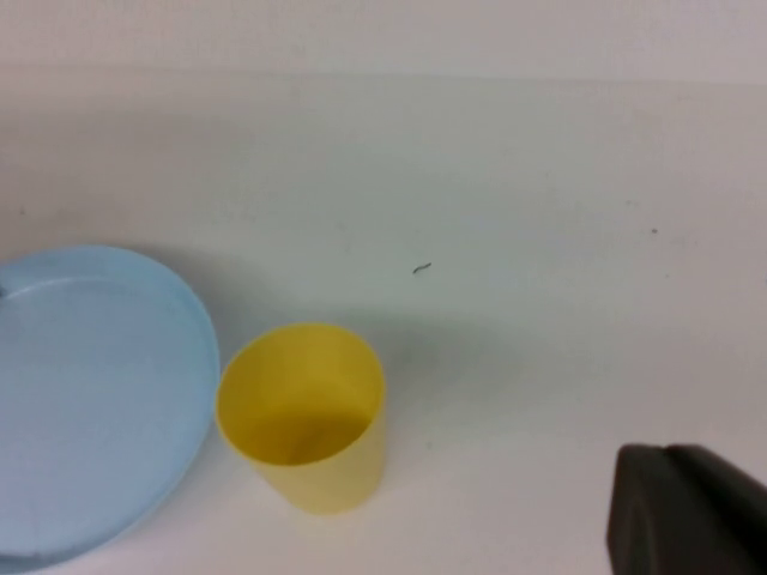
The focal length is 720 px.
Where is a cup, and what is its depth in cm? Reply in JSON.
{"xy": [302, 392], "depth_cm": 38.3}
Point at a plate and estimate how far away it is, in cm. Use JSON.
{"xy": [110, 370], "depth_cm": 44.6}
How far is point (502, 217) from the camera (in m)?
0.500
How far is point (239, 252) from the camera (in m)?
0.507
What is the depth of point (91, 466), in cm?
40.7
